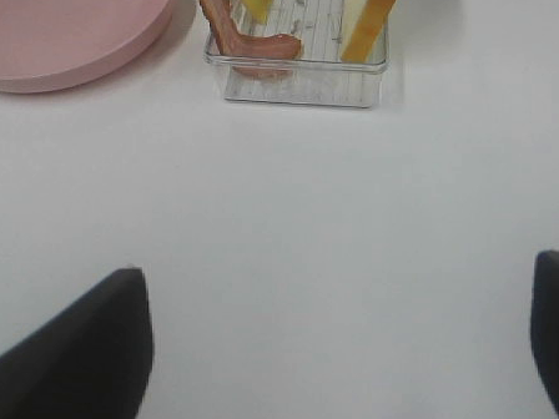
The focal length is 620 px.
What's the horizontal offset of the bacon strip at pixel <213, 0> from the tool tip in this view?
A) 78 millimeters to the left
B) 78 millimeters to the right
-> A) 78 millimeters to the left
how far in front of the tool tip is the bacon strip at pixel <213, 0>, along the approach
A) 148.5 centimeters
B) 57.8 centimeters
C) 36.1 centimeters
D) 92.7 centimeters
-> C) 36.1 centimeters
